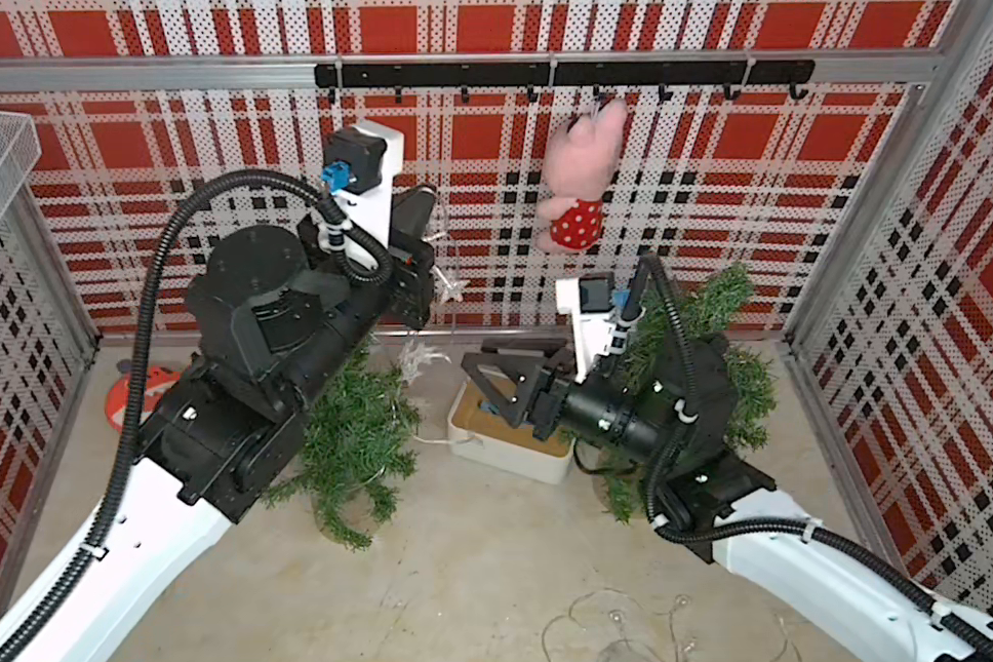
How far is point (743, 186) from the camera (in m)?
1.076
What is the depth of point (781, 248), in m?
1.161
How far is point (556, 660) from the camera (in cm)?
89.5
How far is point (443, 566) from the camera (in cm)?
96.7
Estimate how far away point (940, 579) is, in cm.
95.3
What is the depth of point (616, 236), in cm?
116.0
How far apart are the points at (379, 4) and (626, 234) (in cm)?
50.4
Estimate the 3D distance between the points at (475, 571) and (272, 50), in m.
0.694
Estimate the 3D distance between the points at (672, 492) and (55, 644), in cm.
45.8
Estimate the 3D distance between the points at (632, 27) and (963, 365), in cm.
57.3
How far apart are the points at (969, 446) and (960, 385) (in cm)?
7.5
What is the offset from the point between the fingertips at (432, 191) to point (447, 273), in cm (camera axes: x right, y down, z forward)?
1.5, 5.2, 6.1
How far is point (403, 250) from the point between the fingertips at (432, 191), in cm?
9.7
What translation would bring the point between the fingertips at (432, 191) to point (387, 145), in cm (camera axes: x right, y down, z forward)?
-3.1, 0.5, -11.6
